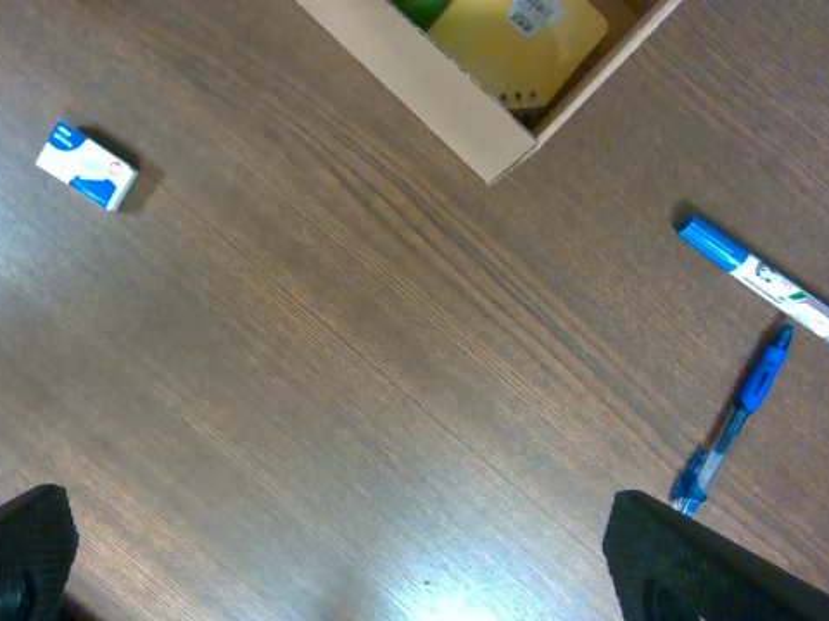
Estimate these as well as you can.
In order to be centred horizontally, the blue-capped marker seen at (x=717, y=247) would have to be shifted to the left.
The blue pen seen at (x=698, y=473) is out of line with the gripper, and to fix that it must be moved in the image to the left.
Vertical direction in the photo, the blue-capped marker seen at (x=717, y=247) to the blue pen seen at (x=698, y=473): down.
